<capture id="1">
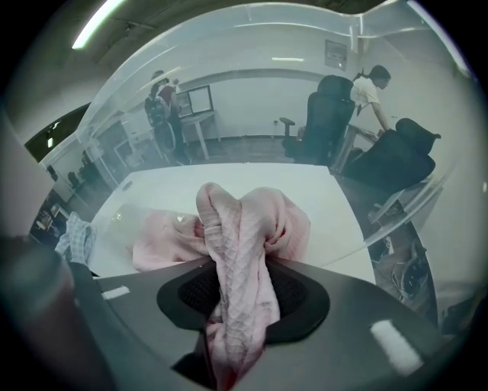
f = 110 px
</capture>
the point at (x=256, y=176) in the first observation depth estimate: 12.1 inches
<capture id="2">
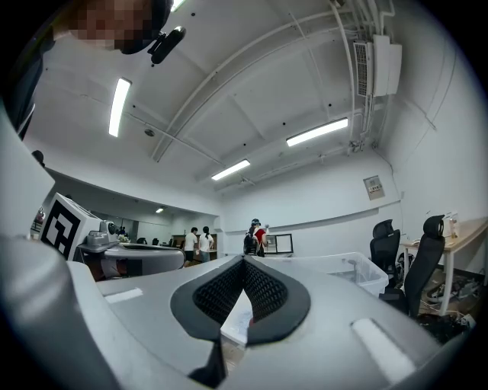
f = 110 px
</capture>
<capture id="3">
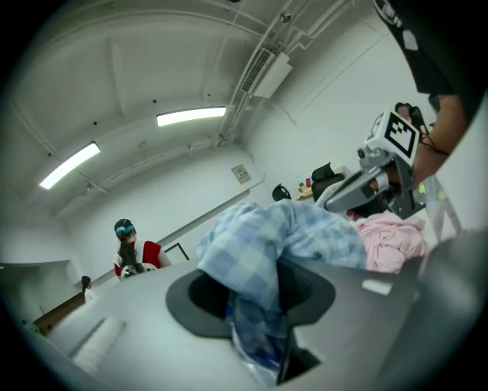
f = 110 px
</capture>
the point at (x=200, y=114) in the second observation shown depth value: 71.5 inches
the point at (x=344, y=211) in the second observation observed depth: 90.3 inches
